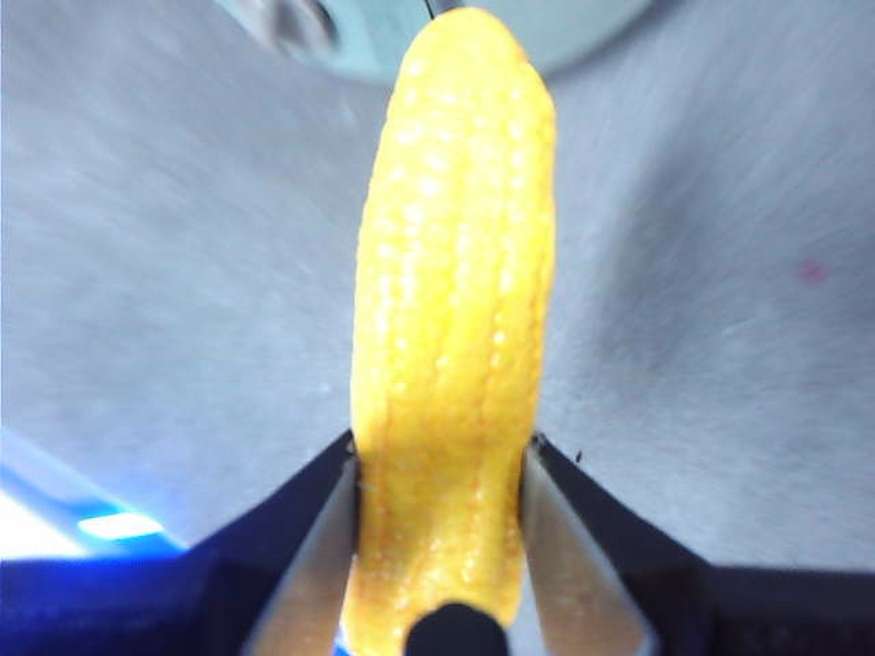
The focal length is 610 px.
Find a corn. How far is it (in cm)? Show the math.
Pixel: (451, 313)
Opposite edges: (353, 328), (542, 339)
Size in pixels = √((542 - 353)² + (339 - 328)²) = 189 px
True size ≈ 3.6 cm
Distance from the camera = focal length · true size / size in pixels = 610 · 3.6 / 189 = 11.6 cm
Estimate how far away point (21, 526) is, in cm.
31.0
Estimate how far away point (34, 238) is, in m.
0.318
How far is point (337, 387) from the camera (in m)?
0.298
